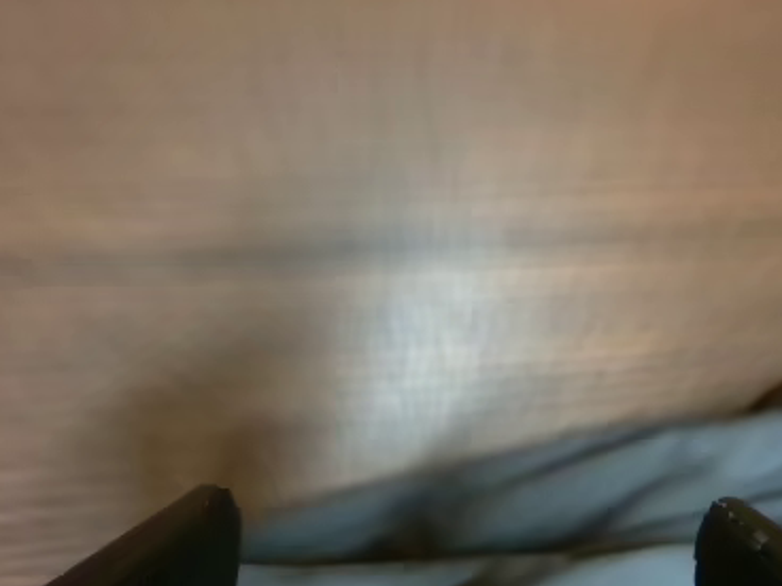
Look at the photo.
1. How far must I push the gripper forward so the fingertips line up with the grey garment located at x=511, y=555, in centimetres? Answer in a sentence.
Only counting the approach direction, the grey garment located at x=511, y=555 is forward of the fingertip plane by 7.5 centimetres.
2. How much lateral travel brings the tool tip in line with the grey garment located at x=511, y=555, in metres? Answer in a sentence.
The left/right displacement of the grey garment located at x=511, y=555 relative to the tool tip is 0.012 metres right.
